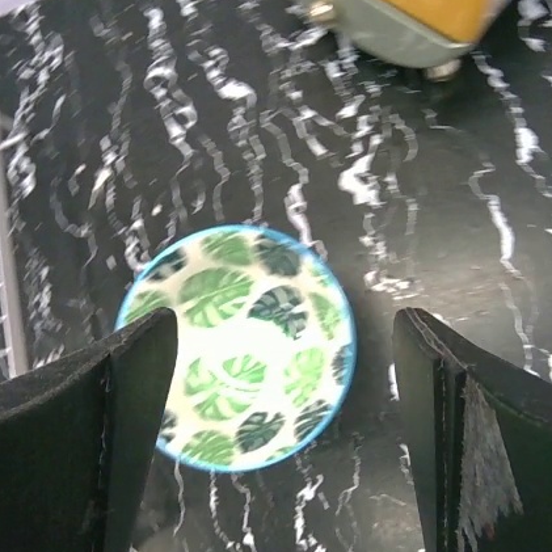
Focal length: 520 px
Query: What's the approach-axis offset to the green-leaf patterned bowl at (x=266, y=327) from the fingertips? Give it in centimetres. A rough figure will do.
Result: I'd say 8 cm.
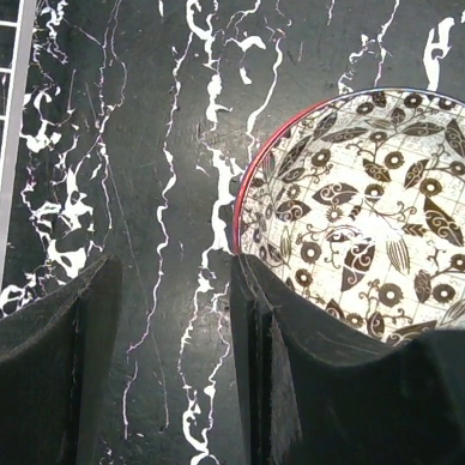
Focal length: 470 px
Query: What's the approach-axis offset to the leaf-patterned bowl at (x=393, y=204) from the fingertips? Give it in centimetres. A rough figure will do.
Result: I'd say 6 cm.
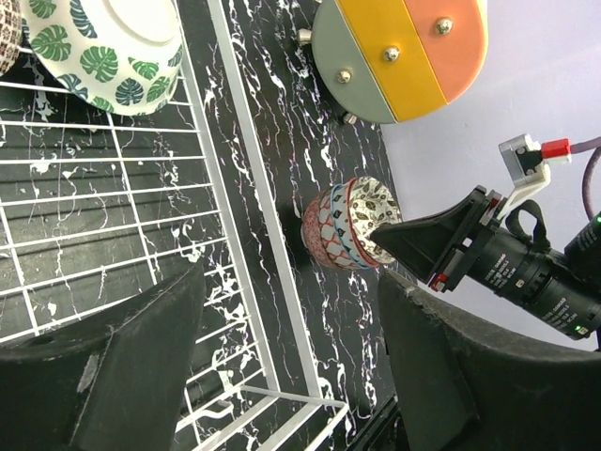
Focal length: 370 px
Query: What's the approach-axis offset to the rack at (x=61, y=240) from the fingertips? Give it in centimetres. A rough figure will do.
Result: I'd say 9 cm.
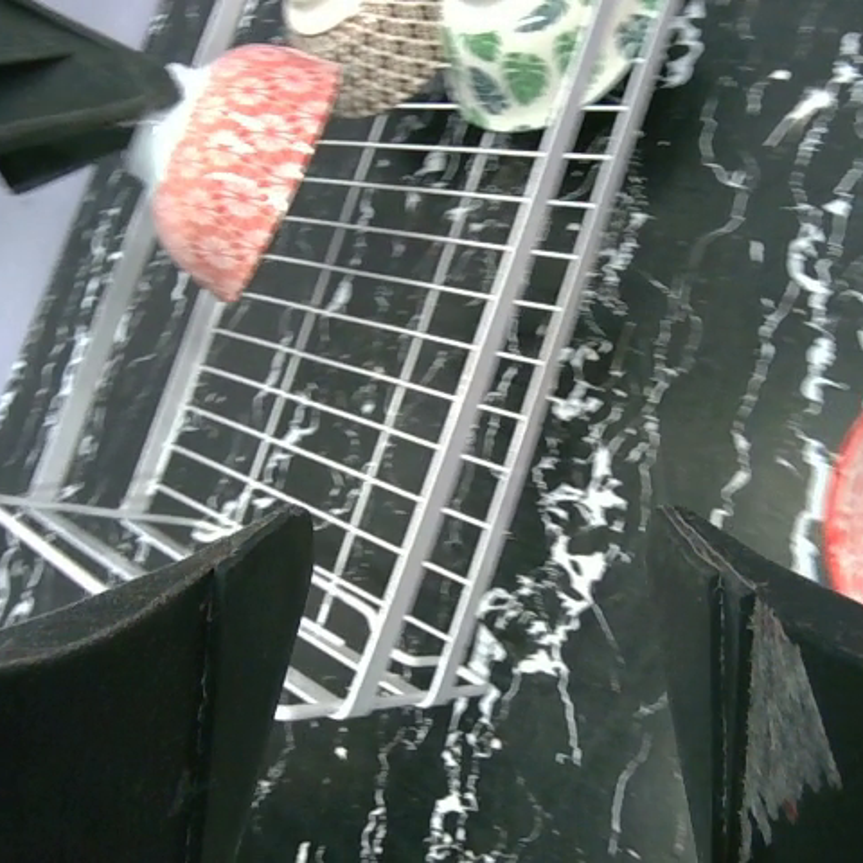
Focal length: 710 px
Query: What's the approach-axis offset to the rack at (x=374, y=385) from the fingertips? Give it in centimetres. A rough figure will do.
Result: I'd say 22 cm.
